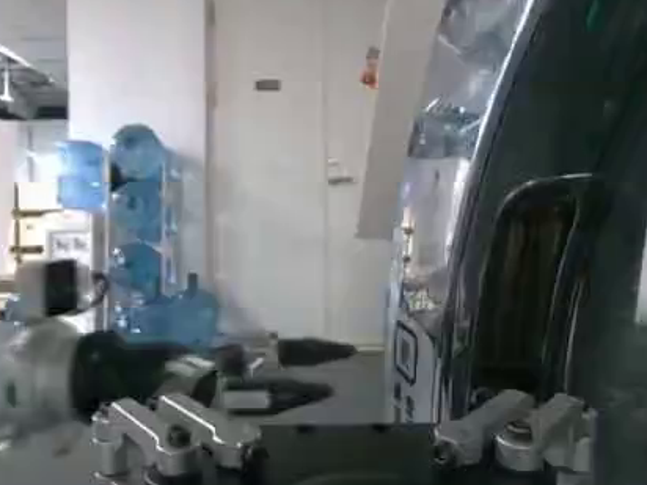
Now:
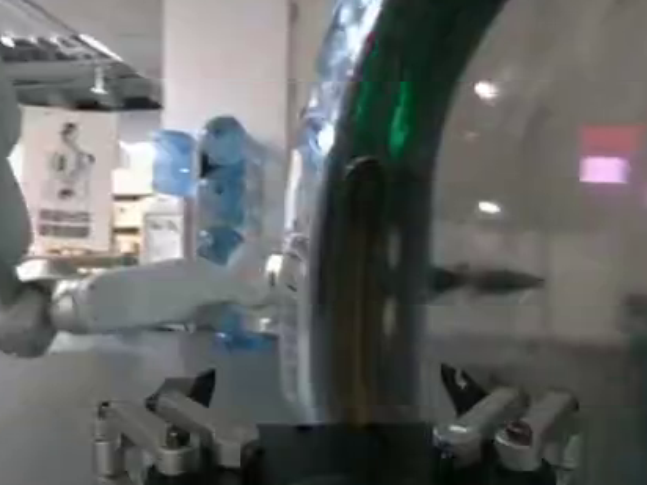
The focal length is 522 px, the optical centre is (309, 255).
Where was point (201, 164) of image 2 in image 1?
[112, 176]
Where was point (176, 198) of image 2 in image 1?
[84, 214]
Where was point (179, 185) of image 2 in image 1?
[88, 200]
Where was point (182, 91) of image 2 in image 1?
[91, 98]
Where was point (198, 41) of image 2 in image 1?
[107, 44]
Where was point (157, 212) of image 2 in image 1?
[62, 230]
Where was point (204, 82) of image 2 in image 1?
[115, 88]
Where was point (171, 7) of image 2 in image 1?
[75, 6]
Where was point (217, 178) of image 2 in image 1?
[130, 191]
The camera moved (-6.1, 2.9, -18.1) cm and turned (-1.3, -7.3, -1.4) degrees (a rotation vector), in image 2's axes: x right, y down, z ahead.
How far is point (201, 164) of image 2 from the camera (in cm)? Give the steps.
In image 1: (112, 176)
Lens distortion: small
With the camera's turn undone = (112, 176) rotated by (1.3, 7.3, 1.4) degrees = (186, 163)
Disparity in x = 186 - 201 = -15 px
Pixels from centre = 186 - 309 = -123 px
Depth = (focal length * move right - pixels from centre * move ahead) / disparity = (522 * (-6.1) - (-123) * (-18.1)) / (-15) = (-3184.2 - 2226.3) / (-15) = -5410.5 / (-15) = 360.7 cm
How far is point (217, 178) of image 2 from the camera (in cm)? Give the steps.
In image 1: (130, 191)
Lens distortion: small
With the camera's turn undone = (130, 191) rotated by (1.3, 7.3, 1.4) degrees = (203, 178)
Disparity in x = 203 - 217 = -14 px
Pixels from centre = 203 - 309 = -106 px
Depth = (focal length * move right - pixels from centre * move ahead) / disparity = (522 * (-6.1) - (-106) * (-18.1)) / (-14) = (-3184.2 - 1918.6) / (-14) = -5102.8 / (-14) = 364.5 cm
